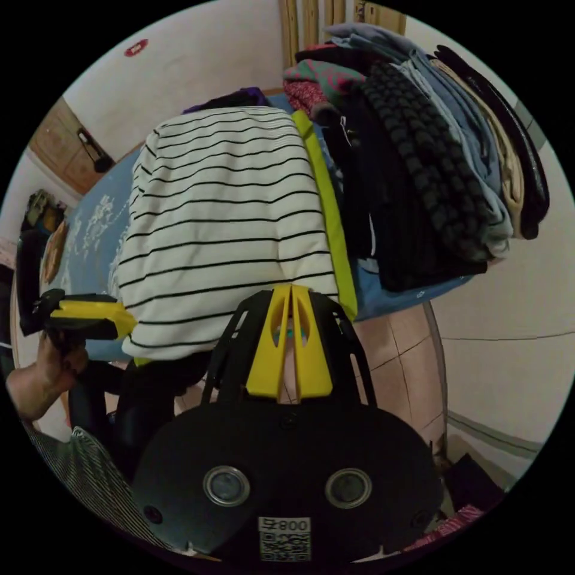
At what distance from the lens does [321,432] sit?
42 mm

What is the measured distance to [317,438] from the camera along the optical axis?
0.132 ft
